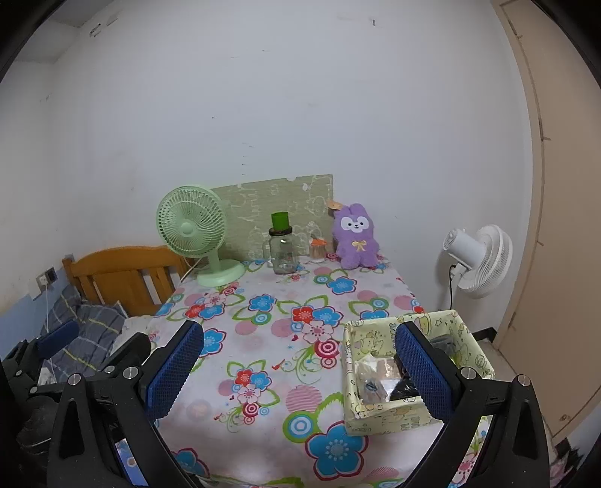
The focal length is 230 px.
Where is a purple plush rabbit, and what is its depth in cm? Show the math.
Pixel: (356, 237)
Edge pixels: (335, 240), (374, 234)
Apparent size = √((374 - 335)² + (240 - 234)²) = 39 px
Physical size ≈ 12.4 cm
Depth = focal length × physical size / apparent size = 230 × 12.4 / 39 = 73.1 cm
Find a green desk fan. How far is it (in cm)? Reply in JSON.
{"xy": [194, 240], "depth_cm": 58.7}
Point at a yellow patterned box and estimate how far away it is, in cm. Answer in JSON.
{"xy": [379, 417], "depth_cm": 20.3}
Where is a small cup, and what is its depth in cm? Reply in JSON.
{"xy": [317, 250], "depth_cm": 75.3}
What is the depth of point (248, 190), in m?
0.756
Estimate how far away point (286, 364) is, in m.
0.388
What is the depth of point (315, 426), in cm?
26.6
